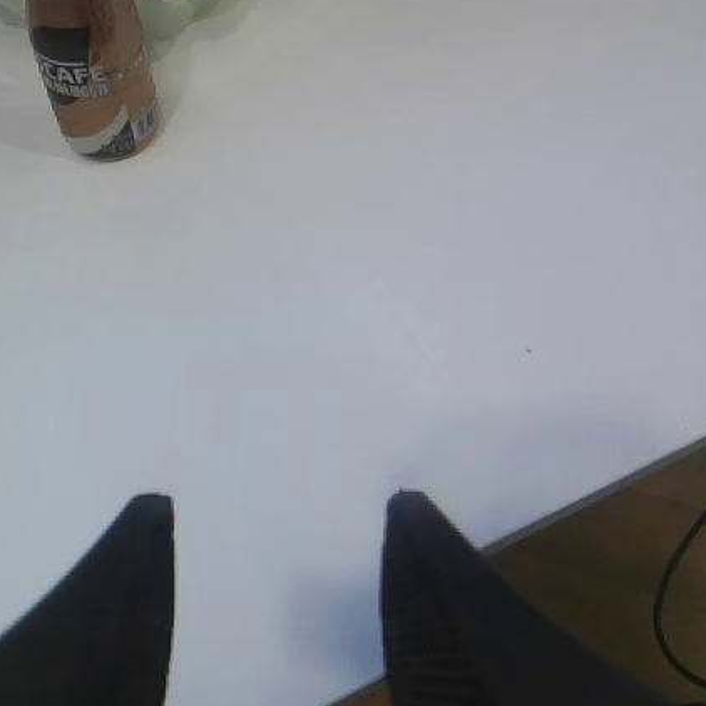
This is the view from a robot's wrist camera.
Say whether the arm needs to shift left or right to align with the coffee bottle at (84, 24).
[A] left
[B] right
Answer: [A]
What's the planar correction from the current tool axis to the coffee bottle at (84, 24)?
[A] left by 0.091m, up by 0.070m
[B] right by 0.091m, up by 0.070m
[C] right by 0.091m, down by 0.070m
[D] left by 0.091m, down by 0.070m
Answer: [A]
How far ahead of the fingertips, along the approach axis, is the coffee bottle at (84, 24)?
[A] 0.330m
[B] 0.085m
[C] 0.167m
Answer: [A]
